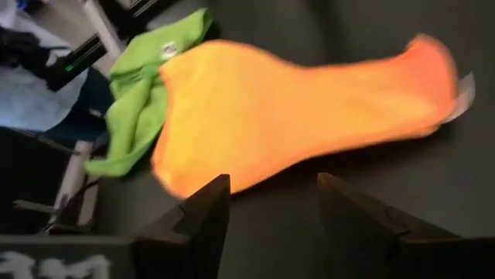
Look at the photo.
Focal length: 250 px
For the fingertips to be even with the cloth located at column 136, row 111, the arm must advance 8.5 in.
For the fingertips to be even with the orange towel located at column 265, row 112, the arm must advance 4.2 in.
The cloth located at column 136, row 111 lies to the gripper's left.
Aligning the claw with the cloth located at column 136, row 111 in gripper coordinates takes 6.1 in left and 0.9 in down.
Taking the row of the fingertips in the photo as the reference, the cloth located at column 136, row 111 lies above it.
